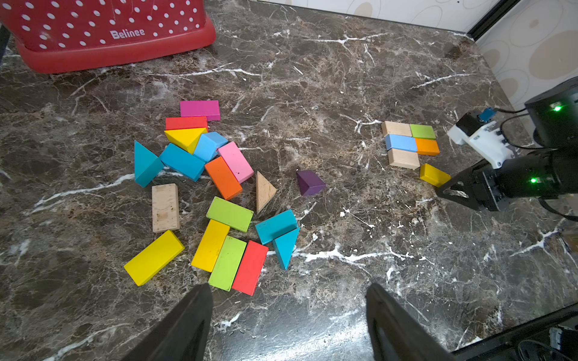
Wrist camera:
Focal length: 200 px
> Find the left/right offset of the loose building blocks near x=229, y=214 relative to the tips of the gripper. (in millimetres)
81 left
> Along the line the hand is pointing, how far ahead of the fingertips does the loose building blocks near x=229, y=214 lie in millimetres? Just the number.
175
